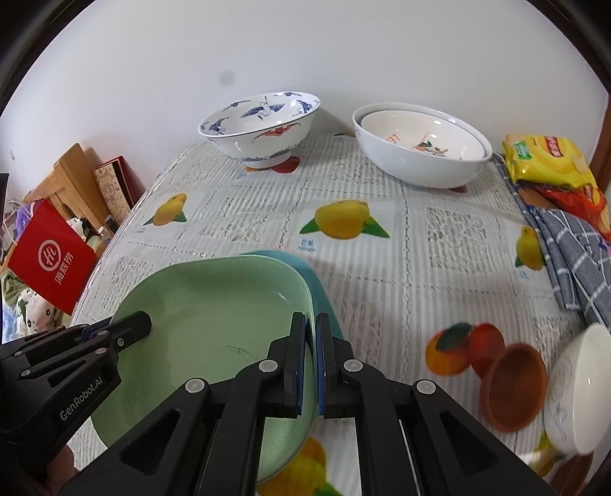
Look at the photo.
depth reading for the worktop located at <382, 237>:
0.22 m
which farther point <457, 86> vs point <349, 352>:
point <457, 86>
